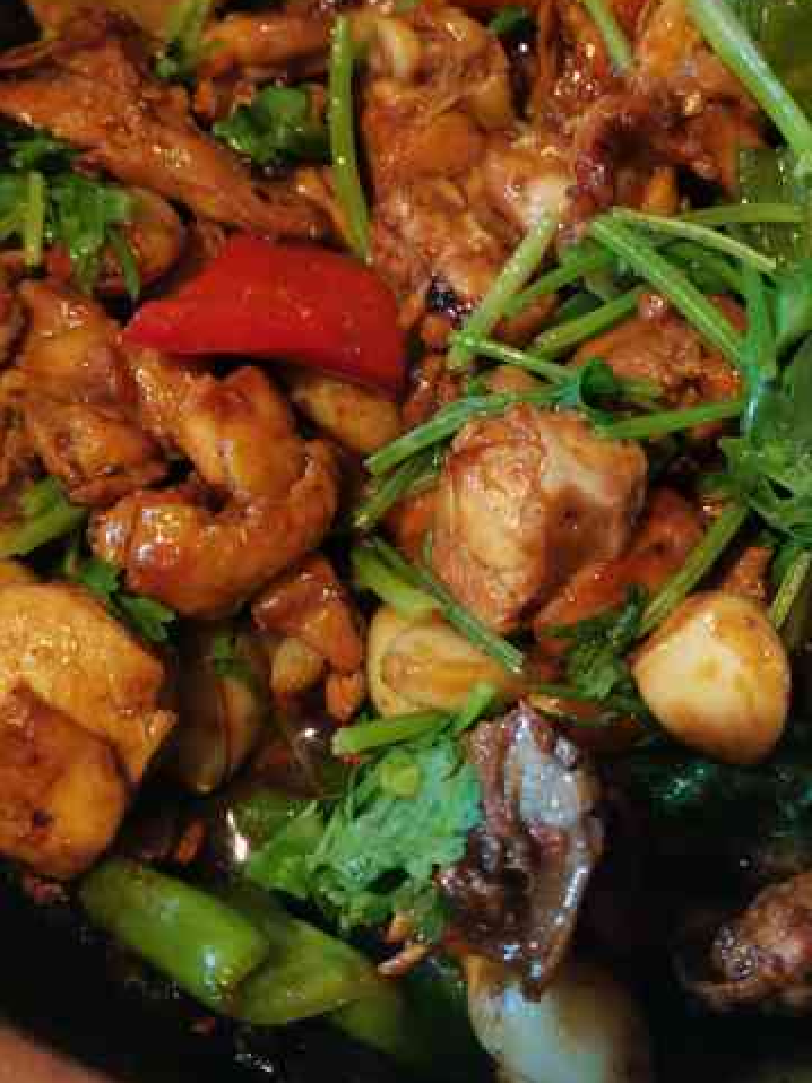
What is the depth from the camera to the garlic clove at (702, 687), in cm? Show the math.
Opposite edges: (719, 591), (720, 759)
True size across the line of sight ≈ 2.6 cm
Apparent size = √((720 - 719)² + (759 - 591)²) = 168 px
Focal length ≈ 1580 px
Distance from the camera = focal length · true size / apparent size = 1580 · 2.6 / 168 = 24.5 cm
